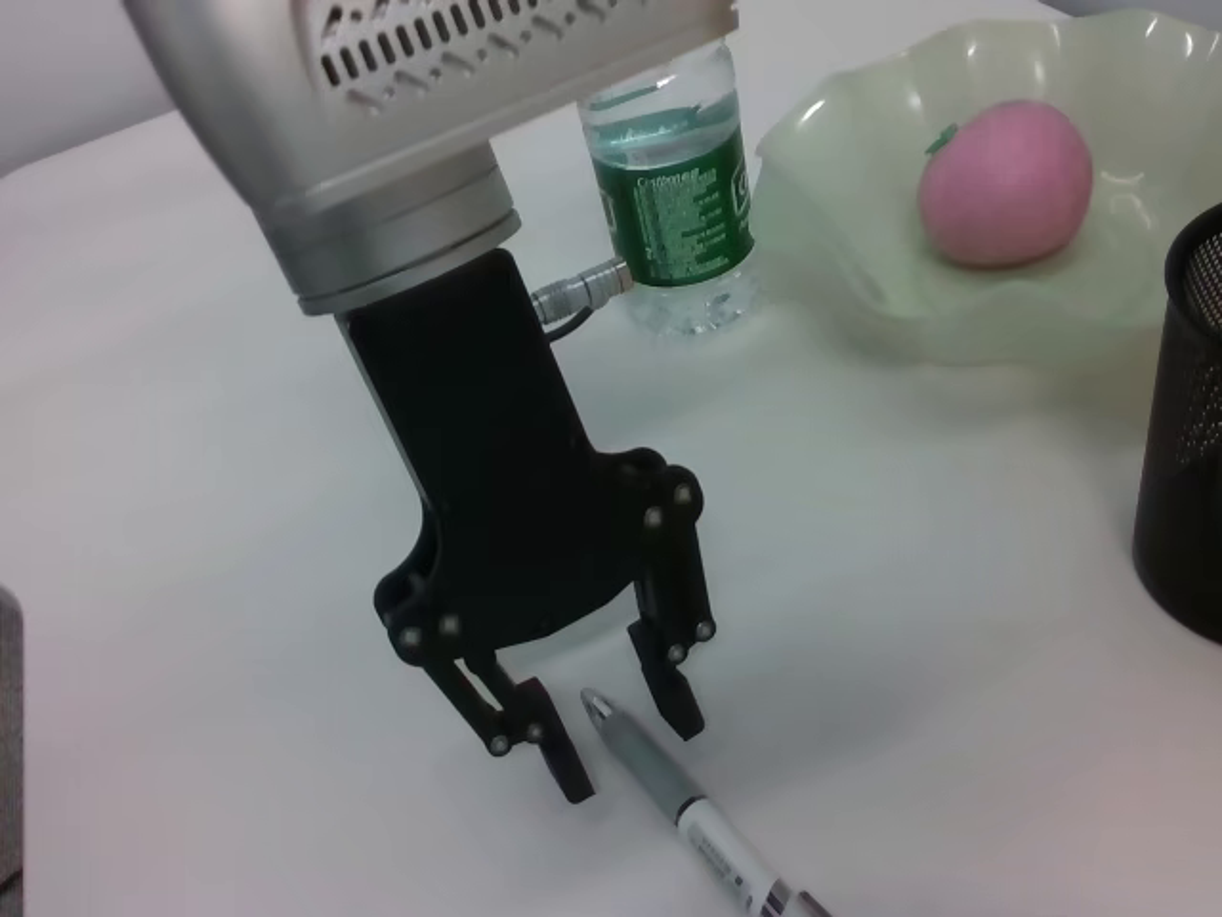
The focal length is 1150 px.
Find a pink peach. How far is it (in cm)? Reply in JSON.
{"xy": [1007, 182], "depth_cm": 43.8}
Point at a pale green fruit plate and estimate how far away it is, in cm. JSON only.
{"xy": [860, 287], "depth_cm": 41.7}
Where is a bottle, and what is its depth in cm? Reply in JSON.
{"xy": [669, 191], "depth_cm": 43.4}
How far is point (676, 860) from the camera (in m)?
0.313
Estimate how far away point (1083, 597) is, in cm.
35.0
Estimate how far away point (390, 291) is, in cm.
21.5
